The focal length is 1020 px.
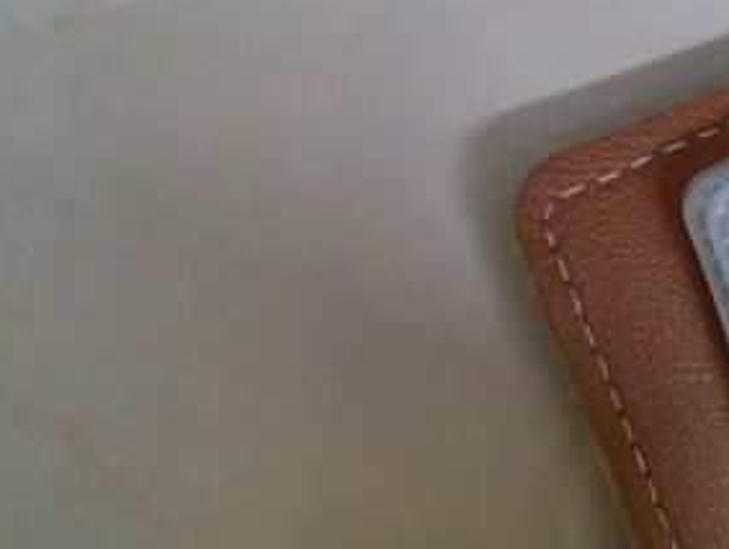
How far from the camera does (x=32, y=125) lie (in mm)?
75

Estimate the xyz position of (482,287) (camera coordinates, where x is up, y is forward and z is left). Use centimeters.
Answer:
(-0.1, 8.0, -0.9)

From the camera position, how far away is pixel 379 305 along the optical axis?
0.080 meters

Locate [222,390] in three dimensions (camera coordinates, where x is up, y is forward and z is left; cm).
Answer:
(-0.9, 8.0, 1.1)

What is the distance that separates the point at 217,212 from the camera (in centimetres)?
7.7

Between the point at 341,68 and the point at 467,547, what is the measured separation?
40 mm

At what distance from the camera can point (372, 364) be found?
8.1cm

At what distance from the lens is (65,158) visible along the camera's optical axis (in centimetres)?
7.6

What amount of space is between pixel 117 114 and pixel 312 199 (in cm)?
1.5

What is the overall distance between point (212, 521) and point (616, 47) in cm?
4.9

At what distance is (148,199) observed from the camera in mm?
77

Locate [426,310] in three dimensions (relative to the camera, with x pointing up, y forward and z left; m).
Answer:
(-0.003, 0.080, -0.005)

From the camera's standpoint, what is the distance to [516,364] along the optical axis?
0.082 meters

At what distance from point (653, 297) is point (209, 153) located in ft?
0.116

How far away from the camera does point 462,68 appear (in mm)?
77

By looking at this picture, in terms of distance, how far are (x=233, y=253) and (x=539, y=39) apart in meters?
0.028

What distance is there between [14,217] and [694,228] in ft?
0.164

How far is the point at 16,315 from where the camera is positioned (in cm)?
7.8
